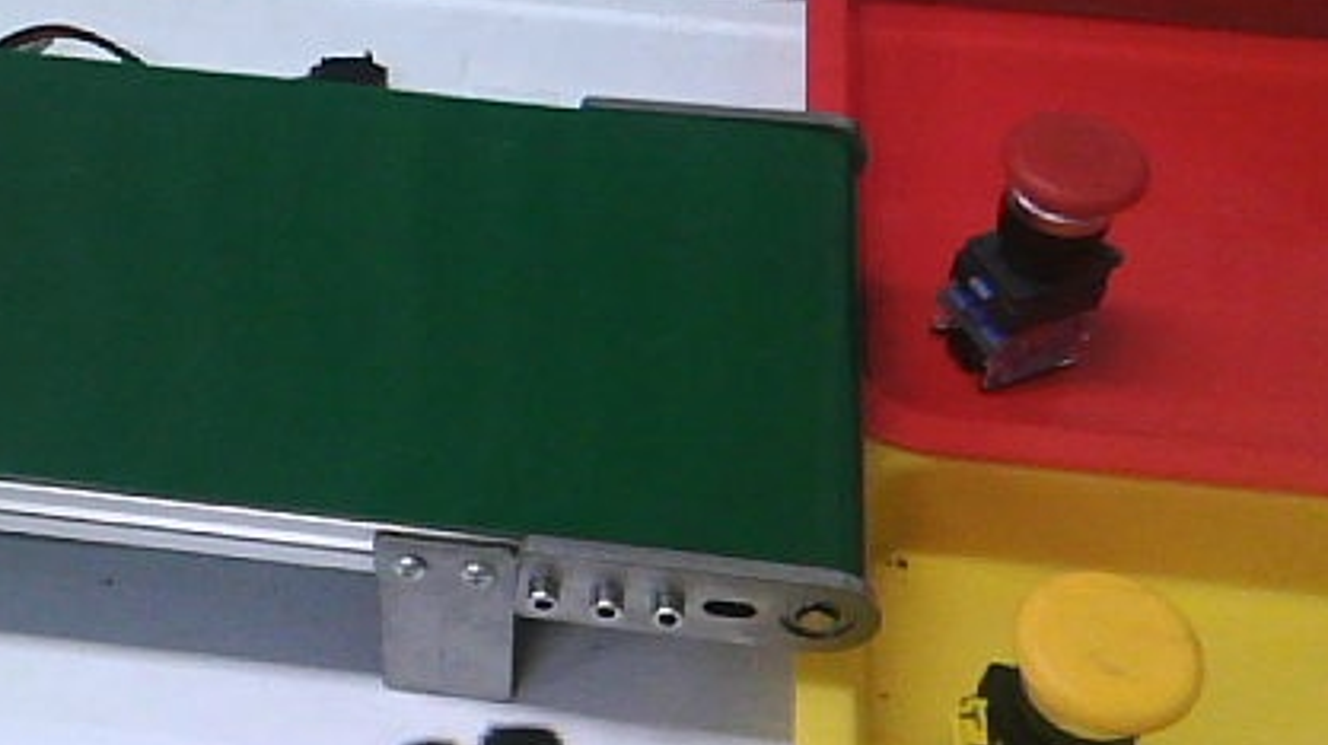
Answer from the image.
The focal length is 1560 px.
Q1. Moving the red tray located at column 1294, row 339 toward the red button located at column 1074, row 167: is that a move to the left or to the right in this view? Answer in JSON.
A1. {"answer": "left"}

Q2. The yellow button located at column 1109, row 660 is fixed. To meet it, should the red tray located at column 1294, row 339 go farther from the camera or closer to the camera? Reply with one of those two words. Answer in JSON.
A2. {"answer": "closer"}

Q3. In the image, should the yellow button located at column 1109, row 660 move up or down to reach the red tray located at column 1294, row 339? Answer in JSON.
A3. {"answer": "up"}

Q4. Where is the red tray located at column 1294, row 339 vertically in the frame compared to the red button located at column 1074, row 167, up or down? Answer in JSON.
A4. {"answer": "down"}

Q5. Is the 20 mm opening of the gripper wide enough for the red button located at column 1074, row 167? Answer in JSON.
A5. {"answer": false}

